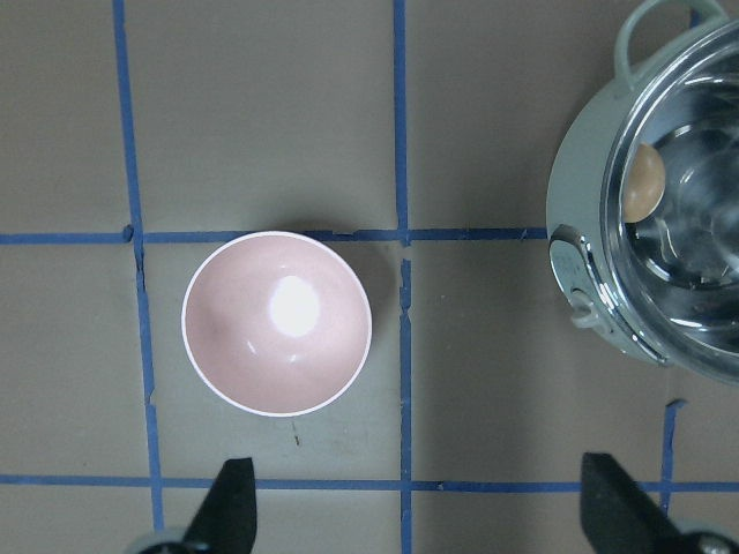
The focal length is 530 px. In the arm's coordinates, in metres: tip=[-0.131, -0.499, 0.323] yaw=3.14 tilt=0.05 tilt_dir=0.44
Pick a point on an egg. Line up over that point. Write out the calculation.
Egg: at (644, 185)
Where the gripper would land: (403, 295)
Gap right in the picture ≈ 0.177 m
Gap up in the picture ≈ 0.093 m
Picture right, in the arm's axes = (cos(yaw), sin(yaw)) = (cos(3.14), sin(3.14)) = (-1.000, 0.002)
Picture up, in the arm's axes = (-sin(yaw), cos(yaw)) = (-0.002, -1.000)
Move = gap right × picture right + gap up × picture up = 0.177 × (-1.000, 0.002) + 0.093 × (-0.002, -1.000) = (-0.177, -0.093) m
Goal = tip + move = (-0.131, -0.499) + (-0.177, -0.093) = (-0.308, -0.592) m
Length of the move = √((-0.177)² + (-0.093)²) = 0.200 m
Lined up before moving (within 0.02 m)? 0.200 ≥ 0.02, so no
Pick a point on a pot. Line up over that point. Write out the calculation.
Pot: at (655, 311)
Where the gripper would land: (403, 295)
Gap right in the picture ≈ 0.171 m
Gap up in the picture ≈ 0.007 m (measured in the arm's xy plane; from this camera angle, the point appears below the landing spot)
Picture right, in the arm's axes = (cos(yaw), sin(yaw)) = (cos(3.14), sin(3.14)) = (-1.000, 0.002)
Picture up, in the arm's axes = (-sin(yaw), cos(yaw)) = (-0.002, -1.000)
Move = gap right × picture right + gap up × picture up = 0.171 × (-1.000, 0.002) + 0.007 × (-0.002, -1.000) = (-0.171, -0.007) m
Goal = tip + move = (-0.131, -0.499) + (-0.171, -0.007) = (-0.302, -0.506) m
Length of the move = √((-0.171)² + (-0.007)²) = 0.171 m
Lined up before moving (within 0.02 m)? 0.171 ≥ 0.02, so no
